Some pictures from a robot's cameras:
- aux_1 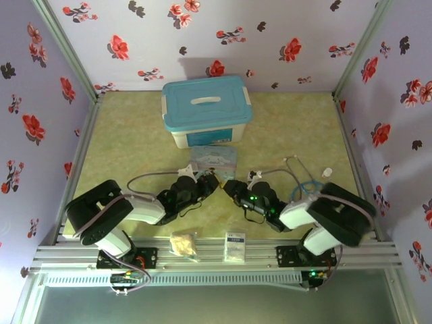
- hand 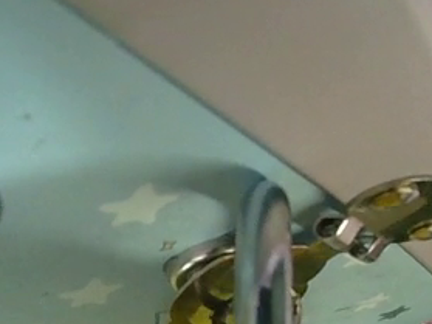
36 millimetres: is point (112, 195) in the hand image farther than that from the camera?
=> yes
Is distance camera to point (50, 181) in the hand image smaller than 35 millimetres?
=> no
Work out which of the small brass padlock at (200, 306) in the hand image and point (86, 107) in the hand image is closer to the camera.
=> That's point (86, 107) in the hand image.
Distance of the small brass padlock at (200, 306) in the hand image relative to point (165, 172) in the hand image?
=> Just about 38 millimetres.
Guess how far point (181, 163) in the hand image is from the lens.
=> Somewhere near 75 millimetres.
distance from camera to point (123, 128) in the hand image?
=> Maybe 69 millimetres.
